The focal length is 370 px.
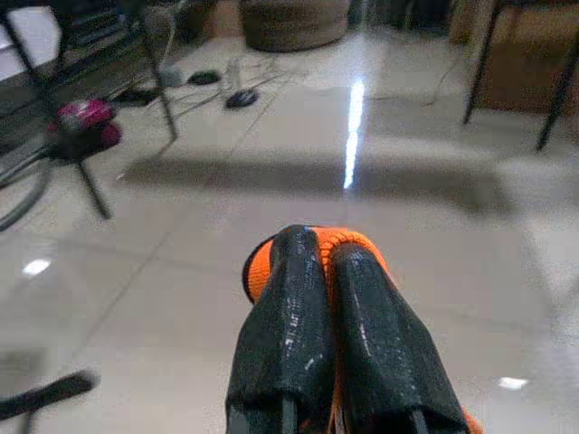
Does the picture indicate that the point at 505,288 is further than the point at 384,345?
Yes

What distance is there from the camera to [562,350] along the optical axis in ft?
2.535

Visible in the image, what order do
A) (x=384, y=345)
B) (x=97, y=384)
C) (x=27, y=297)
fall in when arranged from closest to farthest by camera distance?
(x=384, y=345)
(x=97, y=384)
(x=27, y=297)

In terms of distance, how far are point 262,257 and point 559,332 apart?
0.951 metres

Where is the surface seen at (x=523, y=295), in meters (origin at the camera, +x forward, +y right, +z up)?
(0.871, 0.558, -0.185)

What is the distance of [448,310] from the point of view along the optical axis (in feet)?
2.769

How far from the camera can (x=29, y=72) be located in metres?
0.847

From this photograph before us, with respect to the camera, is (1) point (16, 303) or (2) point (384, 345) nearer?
(2) point (384, 345)

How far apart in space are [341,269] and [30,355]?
39.24 inches

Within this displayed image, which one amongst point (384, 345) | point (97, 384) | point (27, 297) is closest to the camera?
point (384, 345)

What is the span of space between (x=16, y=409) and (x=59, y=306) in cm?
24.5

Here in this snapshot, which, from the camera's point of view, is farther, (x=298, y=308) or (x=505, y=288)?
(x=505, y=288)

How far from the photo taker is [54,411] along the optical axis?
0.726 meters

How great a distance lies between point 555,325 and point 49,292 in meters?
1.220

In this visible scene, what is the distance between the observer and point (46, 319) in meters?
0.883

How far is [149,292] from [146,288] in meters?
0.016

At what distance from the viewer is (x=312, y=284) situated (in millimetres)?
69

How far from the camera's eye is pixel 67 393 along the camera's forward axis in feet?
2.439

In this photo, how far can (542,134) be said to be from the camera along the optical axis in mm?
1265

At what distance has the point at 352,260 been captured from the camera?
75mm

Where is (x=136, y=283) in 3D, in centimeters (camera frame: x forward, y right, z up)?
(94.2, -39.7, -16.9)

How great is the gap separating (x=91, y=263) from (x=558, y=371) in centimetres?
113.6

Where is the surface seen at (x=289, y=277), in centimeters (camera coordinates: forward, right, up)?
(7.0, 0.0, -1.1)
